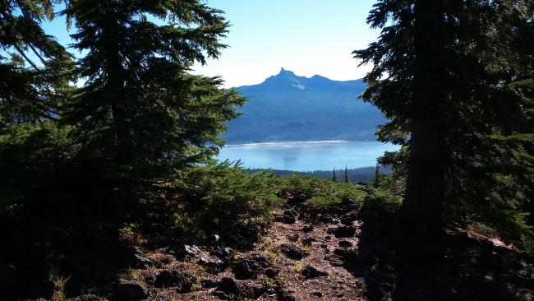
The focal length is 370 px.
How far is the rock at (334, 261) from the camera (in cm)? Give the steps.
Edge pixels: (327, 254), (342, 266)
Physical size ≈ 35.2 cm
Size in pixels = √((342 - 327)² + (266 - 254)²) = 19 px
Distance from the camera = focal length × physical size / size in pixels = 370 × 35.2 / 19 = 685.5 cm
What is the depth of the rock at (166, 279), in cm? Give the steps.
Edge pixels: (155, 279), (181, 279)
Physical size ≈ 37.4 cm
Size in pixels = 181 - 155 = 26 px
Distance from the camera = focal length × physical size / size in pixels = 370 × 37.4 / 26 = 532.2 cm
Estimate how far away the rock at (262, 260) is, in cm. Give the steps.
Edge pixels: (252, 259), (271, 261)
Physical size ≈ 32.6 cm
Size in pixels = √((271 - 252)² + (261 - 259)²) = 19 px
Distance from the camera = focal length × physical size / size in pixels = 370 × 32.6 / 19 = 634.8 cm
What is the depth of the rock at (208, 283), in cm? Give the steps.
Edge pixels: (200, 283), (218, 283)
Physical size ≈ 25.5 cm
Size in pixels = 218 - 200 = 18 px
Distance from the camera = focal length × physical size / size in pixels = 370 × 25.5 / 18 = 524.2 cm
